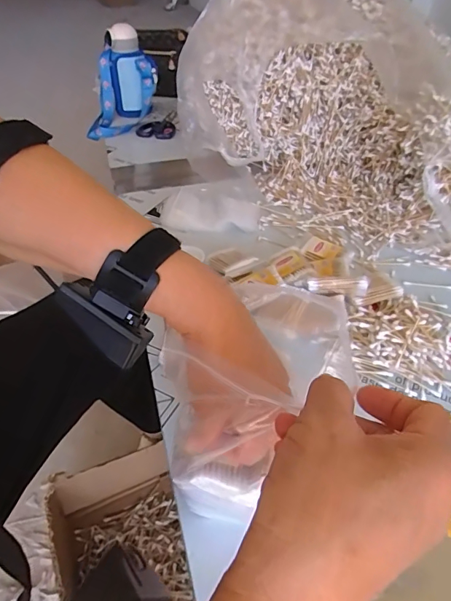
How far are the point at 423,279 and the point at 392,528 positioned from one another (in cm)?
53.1

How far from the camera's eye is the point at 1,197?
0.822 feet

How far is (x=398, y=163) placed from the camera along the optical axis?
0.705 meters

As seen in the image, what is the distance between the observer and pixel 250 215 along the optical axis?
2.376 feet

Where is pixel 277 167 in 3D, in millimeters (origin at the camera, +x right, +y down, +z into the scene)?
(106, -274, 846)

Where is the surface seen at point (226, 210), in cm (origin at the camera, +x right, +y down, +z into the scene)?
(0.3, -15.4, 70.7)

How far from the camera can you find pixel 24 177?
0.250 meters

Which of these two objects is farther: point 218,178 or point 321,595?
point 218,178

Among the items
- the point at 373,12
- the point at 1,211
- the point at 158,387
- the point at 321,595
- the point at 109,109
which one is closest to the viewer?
the point at 321,595

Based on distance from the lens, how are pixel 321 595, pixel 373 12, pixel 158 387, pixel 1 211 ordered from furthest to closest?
pixel 373 12, pixel 158 387, pixel 1 211, pixel 321 595

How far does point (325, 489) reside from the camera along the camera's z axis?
15.7cm

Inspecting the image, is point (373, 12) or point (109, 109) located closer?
point (373, 12)

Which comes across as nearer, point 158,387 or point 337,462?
point 337,462

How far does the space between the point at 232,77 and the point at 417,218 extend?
1.412ft

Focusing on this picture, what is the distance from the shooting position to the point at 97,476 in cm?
79.9

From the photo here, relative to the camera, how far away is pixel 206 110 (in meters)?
0.768

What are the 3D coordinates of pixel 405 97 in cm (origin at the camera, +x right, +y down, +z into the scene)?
(34.2, -38.7, 76.7)

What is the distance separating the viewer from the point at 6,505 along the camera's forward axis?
0.385m

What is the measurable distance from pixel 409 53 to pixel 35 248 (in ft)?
2.587

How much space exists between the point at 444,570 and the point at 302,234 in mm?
469

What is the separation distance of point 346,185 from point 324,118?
0.465 ft

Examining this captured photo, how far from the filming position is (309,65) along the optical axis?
0.774 metres

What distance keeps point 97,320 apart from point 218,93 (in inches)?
26.97
